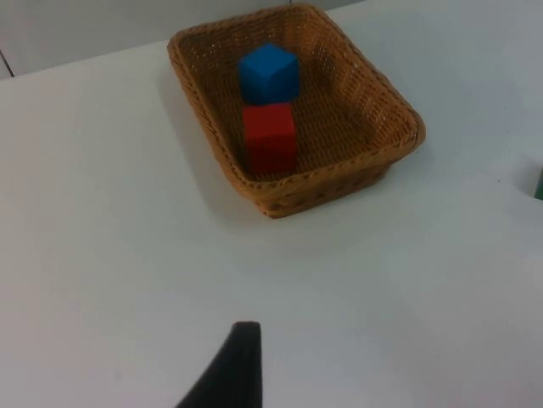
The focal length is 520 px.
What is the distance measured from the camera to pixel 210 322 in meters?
0.446

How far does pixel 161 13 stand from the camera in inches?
27.83

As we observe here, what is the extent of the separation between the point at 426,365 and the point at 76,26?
1.920 ft

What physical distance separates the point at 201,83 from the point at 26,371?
0.374m

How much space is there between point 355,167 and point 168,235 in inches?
7.56

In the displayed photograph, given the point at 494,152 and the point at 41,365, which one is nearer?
the point at 41,365

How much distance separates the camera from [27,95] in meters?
0.666

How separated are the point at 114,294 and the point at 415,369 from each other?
26.5cm

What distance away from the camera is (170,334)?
441mm

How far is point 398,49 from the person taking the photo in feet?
2.278

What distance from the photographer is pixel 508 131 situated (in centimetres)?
58.3

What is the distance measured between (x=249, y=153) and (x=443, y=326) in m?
0.240

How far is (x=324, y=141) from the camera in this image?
569 millimetres

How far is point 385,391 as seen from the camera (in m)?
0.401

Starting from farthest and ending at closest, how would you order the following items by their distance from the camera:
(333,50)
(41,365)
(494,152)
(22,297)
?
(333,50)
(494,152)
(22,297)
(41,365)

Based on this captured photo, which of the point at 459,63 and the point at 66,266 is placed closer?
the point at 66,266

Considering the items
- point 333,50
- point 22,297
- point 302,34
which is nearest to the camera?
point 22,297

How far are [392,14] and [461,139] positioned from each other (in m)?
0.273

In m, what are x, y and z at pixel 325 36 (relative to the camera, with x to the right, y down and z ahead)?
(0.060, -0.210, 0.624)

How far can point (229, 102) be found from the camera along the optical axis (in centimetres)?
62.0

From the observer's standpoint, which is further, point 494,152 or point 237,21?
point 237,21

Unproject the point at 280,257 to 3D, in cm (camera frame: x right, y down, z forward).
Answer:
(0.5, 4.1, 48.7)

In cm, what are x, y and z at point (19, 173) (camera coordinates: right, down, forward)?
(-28.0, -4.3, 57.4)
